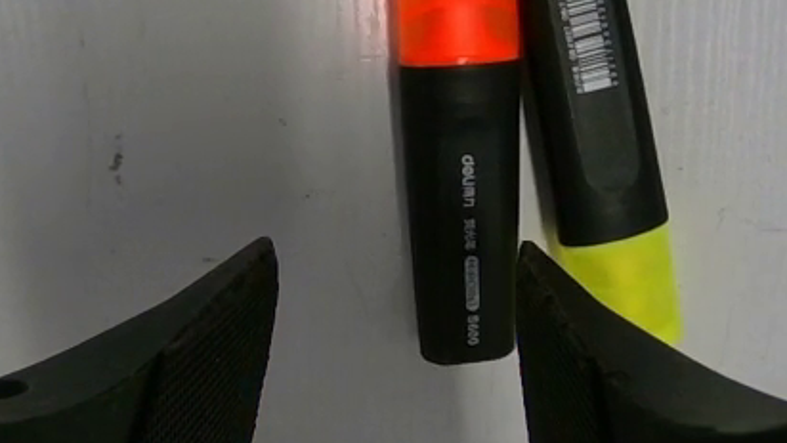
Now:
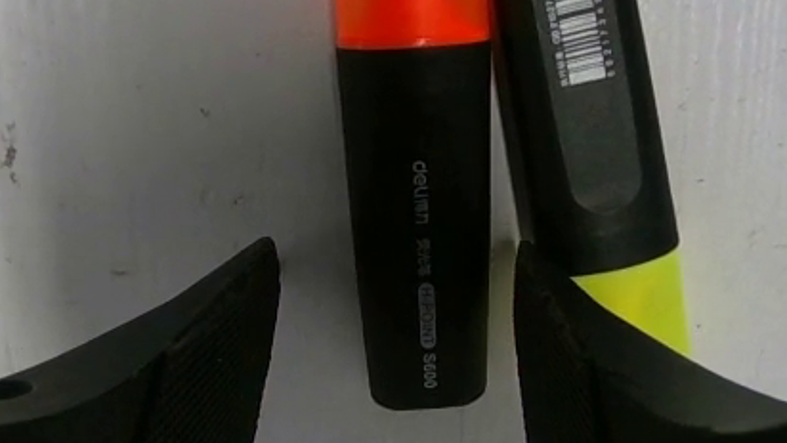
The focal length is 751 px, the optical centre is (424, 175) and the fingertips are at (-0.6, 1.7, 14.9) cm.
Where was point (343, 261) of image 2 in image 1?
[399, 241]
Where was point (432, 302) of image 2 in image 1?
[476, 272]
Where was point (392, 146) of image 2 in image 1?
[445, 144]
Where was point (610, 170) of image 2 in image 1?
[615, 159]
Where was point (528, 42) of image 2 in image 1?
[548, 59]
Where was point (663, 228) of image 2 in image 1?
[656, 206]
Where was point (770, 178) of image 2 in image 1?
[735, 165]
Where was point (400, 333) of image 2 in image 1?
[447, 299]
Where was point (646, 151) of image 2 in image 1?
[642, 144]
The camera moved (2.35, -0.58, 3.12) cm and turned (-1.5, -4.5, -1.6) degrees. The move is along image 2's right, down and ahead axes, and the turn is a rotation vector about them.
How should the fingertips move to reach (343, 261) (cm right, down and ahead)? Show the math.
In image 1: (399, 241)
Lens distortion: small
With the camera's turn undone = (399, 241) rotated by (1.5, 4.5, 1.6) degrees = (456, 221)
Shift in x = 456 - 343 = 113 px
Pixels from centre = 456 - 424 = 32 px
Depth = (focal length * move right - pixels from centre * move ahead) / shift = (751 * 2.35 - 32 * 3.12) / 113 = (1764.85 - 99.84) / 113 = 1665.01 / 113 = 14.7 cm
Right of the camera = (x - centre x) * depth / focal length = (343 - 424) * 14.7 / 751 = -1.6 cm
Down from the camera = (y - centre y) * depth / focal length = (261 - 175) * 14.7 / 751 = 1.7 cm
From the fingertips = (right, down, depth) - fingertips = (-1.6, 1.7, 14.7) - (-0.6, 1.7, 14.9) = (-1.0, 0.0, -0.2) cm
If I closed now, would that point be between the fingertips? yes
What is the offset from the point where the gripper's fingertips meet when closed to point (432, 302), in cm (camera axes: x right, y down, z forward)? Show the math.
In image 1: (476, 272)
Lens distortion: small
With the camera's turn undone = (476, 272) rotated by (1.5, 4.5, 1.6) degrees = (533, 255)
Shift in x = 533 - 432 = 101 px
Pixels from centre = 533 - 424 = 109 px
Depth = (focal length * move right - pixels from centre * move ahead) / shift = (751 * 2.35 - 109 * 3.12) / 101 = (1764.85 - 340.08) / 101 = 1424.77 / 101 = 14.1 cm
Right of the camera = (x - centre x) * depth / focal length = (432 - 424) * 14.1 / 751 = 0.2 cm
Down from the camera = (y - centre y) * depth / focal length = (302 - 175) * 14.1 / 751 = 2.4 cm
From the fingertips = (right, down, depth) - fingertips = (0.2, 2.4, 14.1) - (-0.6, 1.7, 14.9) = (0.8, 0.7, -0.8) cm
If I closed now, would that point be between the fingertips? yes
